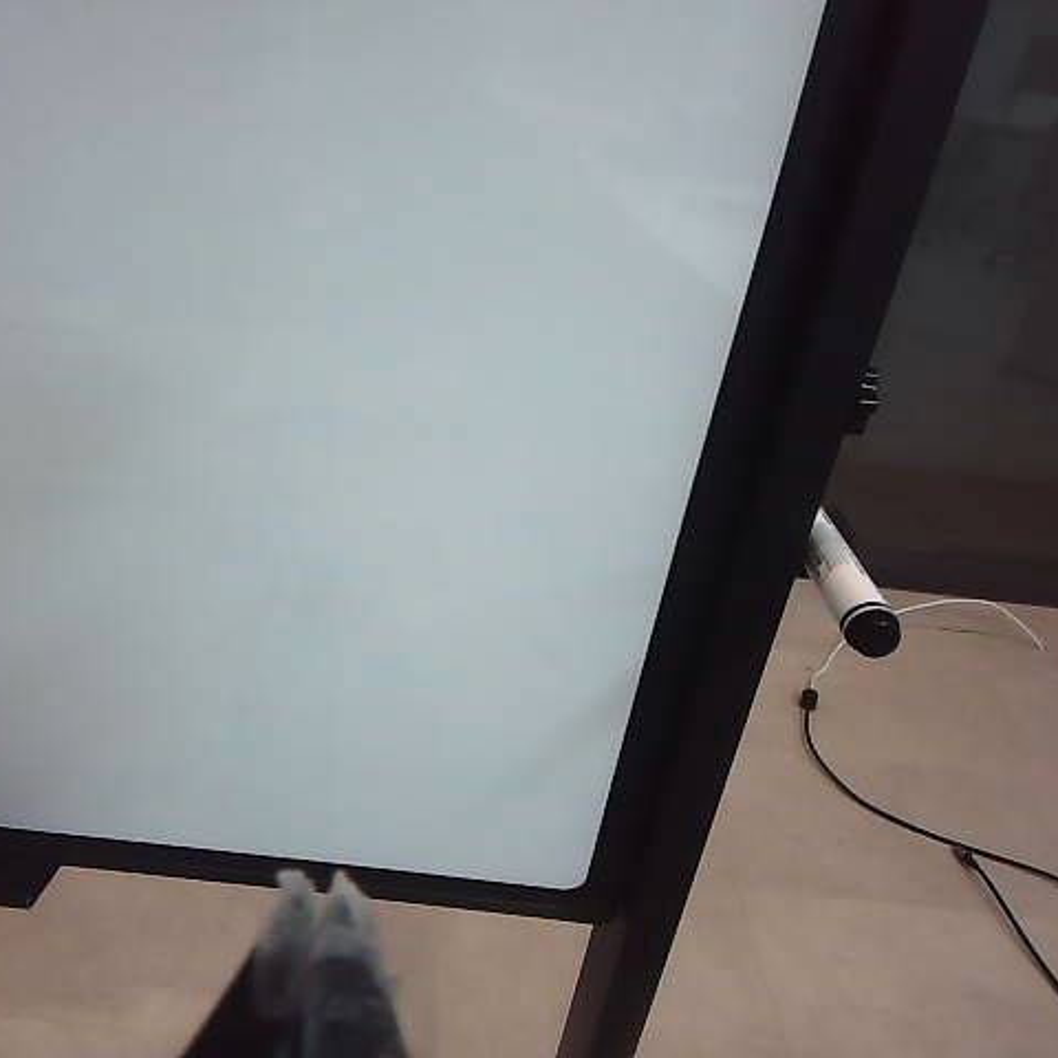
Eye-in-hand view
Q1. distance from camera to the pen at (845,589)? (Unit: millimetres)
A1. 308 mm or so.

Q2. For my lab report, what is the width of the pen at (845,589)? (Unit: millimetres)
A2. roughly 16 mm

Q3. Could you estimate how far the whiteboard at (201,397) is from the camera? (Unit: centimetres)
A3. Approximately 32.9 cm.

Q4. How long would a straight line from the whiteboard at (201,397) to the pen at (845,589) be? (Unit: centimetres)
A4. Roughly 21.2 cm.

